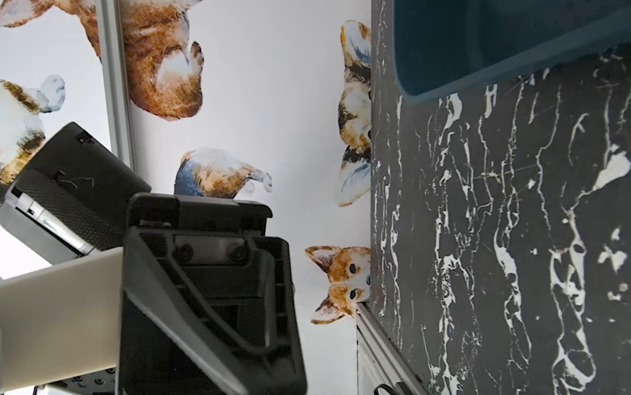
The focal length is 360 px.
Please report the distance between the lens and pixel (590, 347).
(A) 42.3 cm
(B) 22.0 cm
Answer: B
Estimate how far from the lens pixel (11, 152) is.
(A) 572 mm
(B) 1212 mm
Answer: A
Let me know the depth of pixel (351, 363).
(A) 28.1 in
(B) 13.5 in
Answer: A
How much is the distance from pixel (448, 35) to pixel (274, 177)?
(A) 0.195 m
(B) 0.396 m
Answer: B
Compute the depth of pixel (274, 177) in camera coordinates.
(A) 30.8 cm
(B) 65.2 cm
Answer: B
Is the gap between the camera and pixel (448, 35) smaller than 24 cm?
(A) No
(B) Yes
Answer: A
